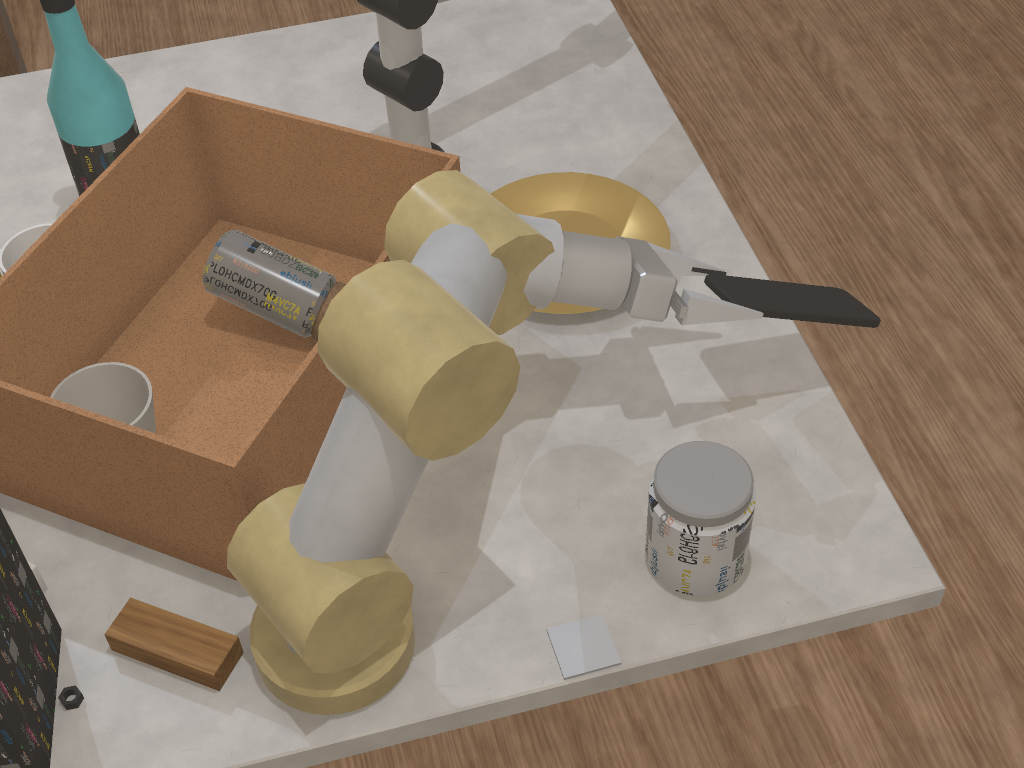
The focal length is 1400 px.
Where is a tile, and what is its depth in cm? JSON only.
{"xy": [583, 646], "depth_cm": 113.2}
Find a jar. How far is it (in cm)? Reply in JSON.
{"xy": [699, 518], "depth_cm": 108.5}
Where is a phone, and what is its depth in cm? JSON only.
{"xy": [793, 300], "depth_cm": 125.1}
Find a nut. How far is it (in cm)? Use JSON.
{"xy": [68, 693], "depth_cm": 111.8}
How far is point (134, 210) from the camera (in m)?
1.352
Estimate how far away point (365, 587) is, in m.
1.019
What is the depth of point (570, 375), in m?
1.337
